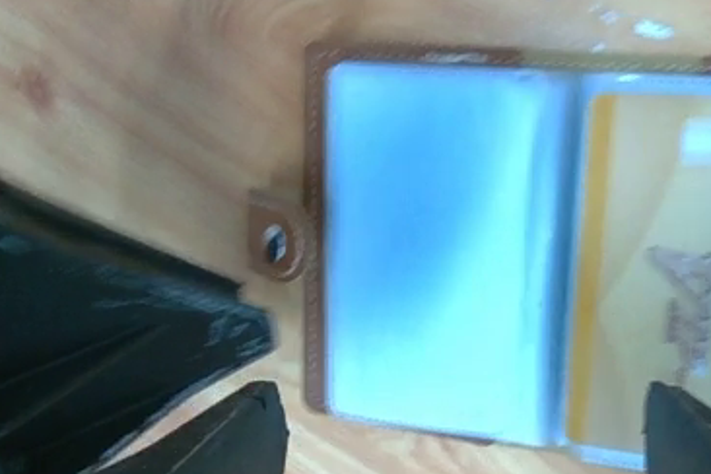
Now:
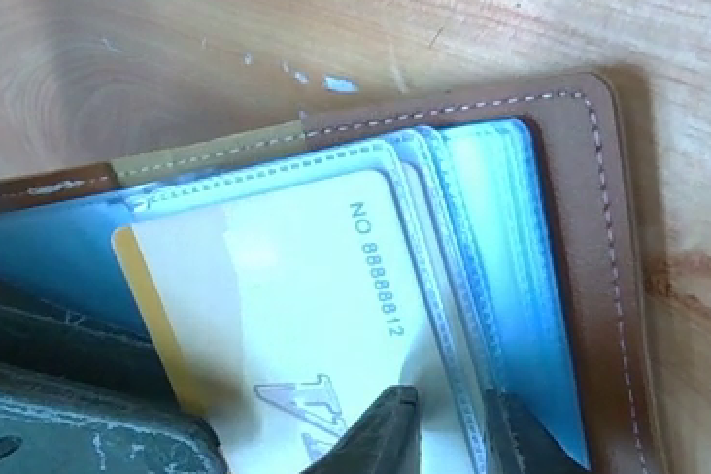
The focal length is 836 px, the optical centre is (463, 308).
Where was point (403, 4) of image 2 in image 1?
out of view
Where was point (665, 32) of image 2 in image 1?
out of view
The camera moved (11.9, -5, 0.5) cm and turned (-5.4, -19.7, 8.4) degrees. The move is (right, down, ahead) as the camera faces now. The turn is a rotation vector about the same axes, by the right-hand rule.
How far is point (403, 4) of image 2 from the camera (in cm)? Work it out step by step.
In image 1: out of view, so can't triangulate
Depth by eye ≈ 14.3 cm
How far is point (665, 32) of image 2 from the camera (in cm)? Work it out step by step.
In image 1: out of view, so can't triangulate
Depth by eye ≈ 11.6 cm
